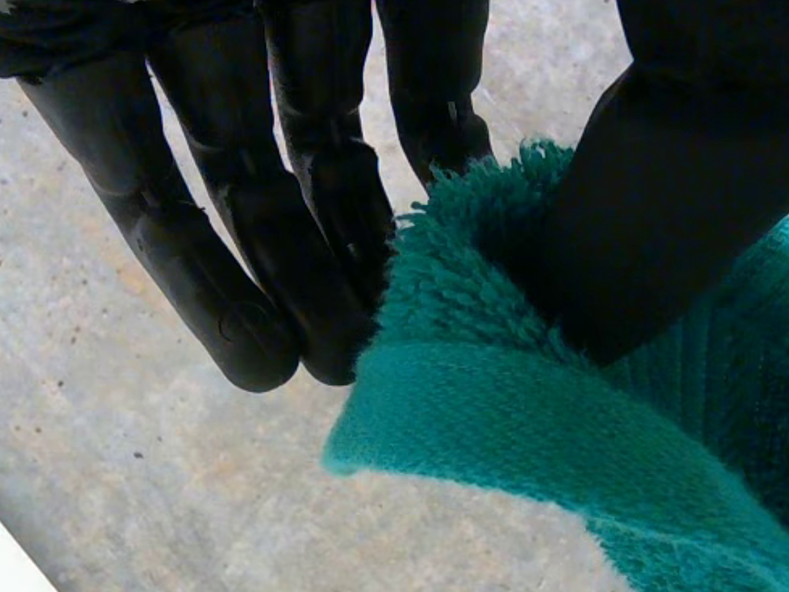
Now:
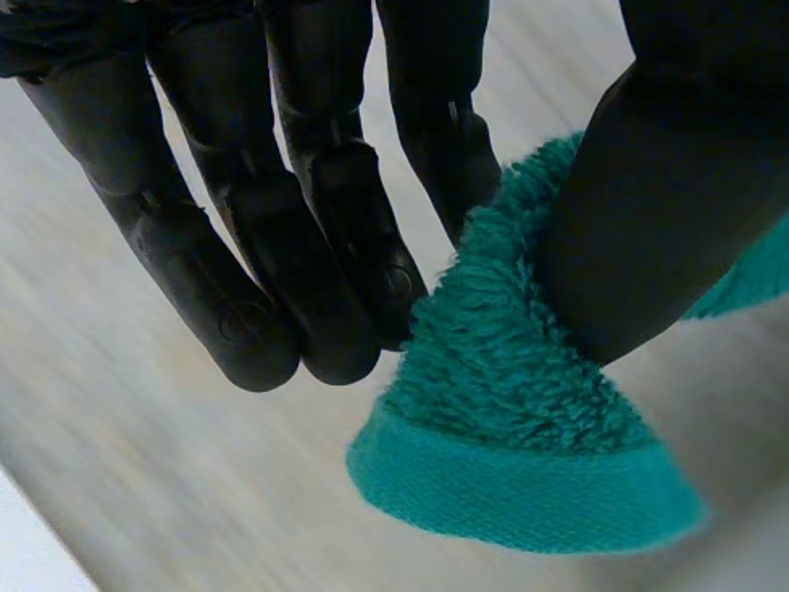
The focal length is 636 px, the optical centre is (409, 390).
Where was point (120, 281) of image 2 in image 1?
[155, 390]
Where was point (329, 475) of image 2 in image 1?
[362, 570]
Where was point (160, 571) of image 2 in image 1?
out of view
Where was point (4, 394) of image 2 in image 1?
[44, 503]
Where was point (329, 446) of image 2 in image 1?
[361, 542]
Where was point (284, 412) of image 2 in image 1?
[317, 511]
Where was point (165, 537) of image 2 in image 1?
out of view
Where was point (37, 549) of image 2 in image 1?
out of view
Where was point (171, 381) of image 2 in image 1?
[207, 485]
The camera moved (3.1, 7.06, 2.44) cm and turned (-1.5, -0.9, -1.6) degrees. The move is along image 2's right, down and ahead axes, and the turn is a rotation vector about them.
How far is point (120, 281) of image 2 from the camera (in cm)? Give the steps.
Match in image 1: (155, 390)
Lens distortion: small
With the camera's turn undone = (155, 390) rotated by (1.5, 0.9, 1.6) degrees = (167, 366)
Shift in y = 366 − 281 = 85 px
Pixels from centre = 366 − 390 = -24 px
Depth = (focal length × move down − pixels from centre × move ahead) ÷ shift = (636 × 7.06 − (-24) × 2.44) ÷ 85 = (4490.16 − (-58.56)) ÷ 85 = 4548.72 ÷ 85 = 53.5 cm
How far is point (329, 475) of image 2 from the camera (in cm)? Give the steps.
Match in image 1: (362, 570)
Lens distortion: small
With the camera's turn undone = (362, 570) rotated by (1.5, 0.9, 1.6) degrees = (368, 551)
Shift in y = 551 − 475 = 76 px
Pixels from centre = 551 − 390 = 161 px
Depth = (focal length × move down − pixels from centre × move ahead) ÷ shift = (636 × 7.06 − 161 × 2.44) ÷ 76 = (4490.16 − 392.84) ÷ 76 = 4097.32 ÷ 76 = 53.9 cm
